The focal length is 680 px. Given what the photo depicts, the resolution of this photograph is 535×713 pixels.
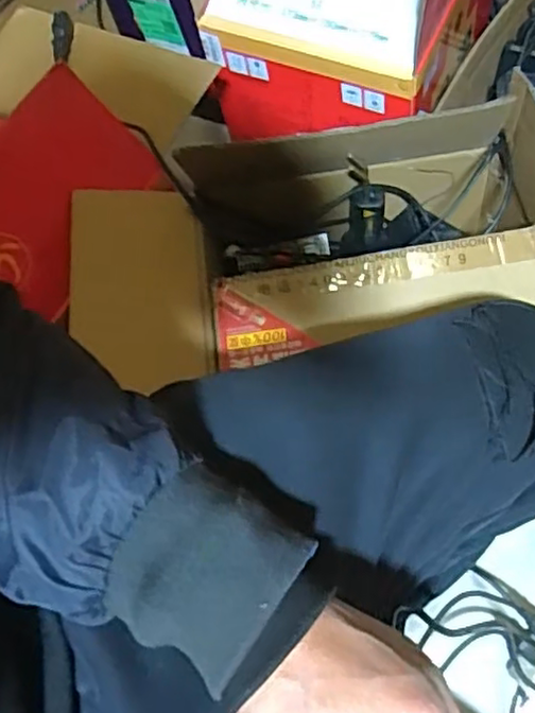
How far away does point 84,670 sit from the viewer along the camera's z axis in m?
0.357

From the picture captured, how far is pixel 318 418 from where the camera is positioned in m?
0.425

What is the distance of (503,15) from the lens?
862mm

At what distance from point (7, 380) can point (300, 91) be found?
0.635 metres

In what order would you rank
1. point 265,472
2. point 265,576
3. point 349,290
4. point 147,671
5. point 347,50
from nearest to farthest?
1. point 265,576
2. point 147,671
3. point 265,472
4. point 349,290
5. point 347,50

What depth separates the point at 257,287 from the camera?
617 mm

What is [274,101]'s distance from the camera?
2.861 ft

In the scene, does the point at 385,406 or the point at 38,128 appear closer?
the point at 385,406

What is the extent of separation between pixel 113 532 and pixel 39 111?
476 mm

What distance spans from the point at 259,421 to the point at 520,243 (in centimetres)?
31.5

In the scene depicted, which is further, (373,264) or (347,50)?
(347,50)

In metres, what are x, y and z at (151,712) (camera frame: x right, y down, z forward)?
(-0.050, 0.162, 0.347)

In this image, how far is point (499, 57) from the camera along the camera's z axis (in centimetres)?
93.5

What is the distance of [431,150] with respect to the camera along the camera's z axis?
65.5 centimetres

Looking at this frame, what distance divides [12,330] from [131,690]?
17.7 cm

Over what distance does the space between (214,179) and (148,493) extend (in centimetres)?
45.1

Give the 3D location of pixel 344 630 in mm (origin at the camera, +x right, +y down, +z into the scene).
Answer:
(36, 117, 309)

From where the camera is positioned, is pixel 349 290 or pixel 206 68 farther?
pixel 206 68

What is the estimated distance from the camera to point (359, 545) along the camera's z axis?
41.0 centimetres

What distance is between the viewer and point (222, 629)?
0.303m

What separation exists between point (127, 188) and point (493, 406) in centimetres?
42.7

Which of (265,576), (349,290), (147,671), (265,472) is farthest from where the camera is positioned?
(349,290)

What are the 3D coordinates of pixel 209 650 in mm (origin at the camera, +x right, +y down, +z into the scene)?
(-21, 121, 306)
